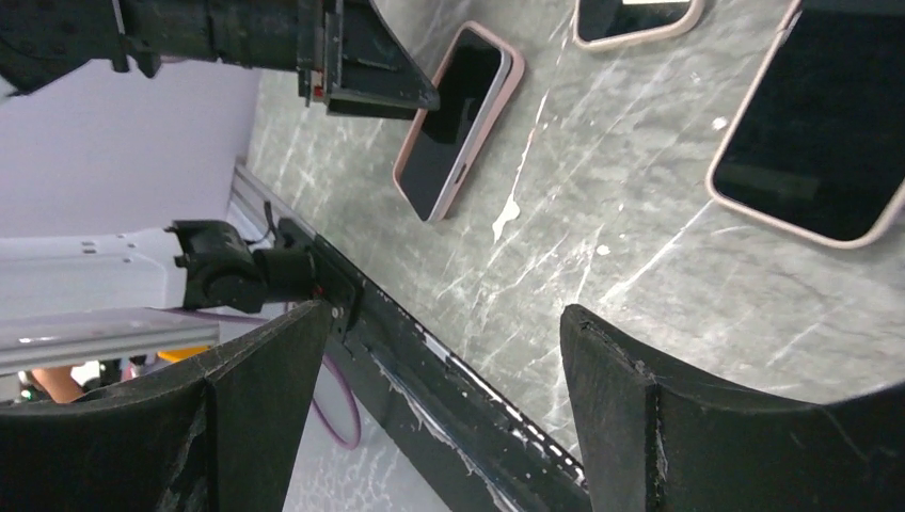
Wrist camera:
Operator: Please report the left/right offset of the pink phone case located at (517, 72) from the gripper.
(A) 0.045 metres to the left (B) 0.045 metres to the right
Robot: (B)
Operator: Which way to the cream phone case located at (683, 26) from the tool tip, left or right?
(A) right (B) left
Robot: (A)
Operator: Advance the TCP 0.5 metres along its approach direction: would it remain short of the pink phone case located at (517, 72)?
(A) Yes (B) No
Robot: (B)
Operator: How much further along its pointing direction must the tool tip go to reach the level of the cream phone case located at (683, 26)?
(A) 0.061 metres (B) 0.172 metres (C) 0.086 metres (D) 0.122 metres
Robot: (B)
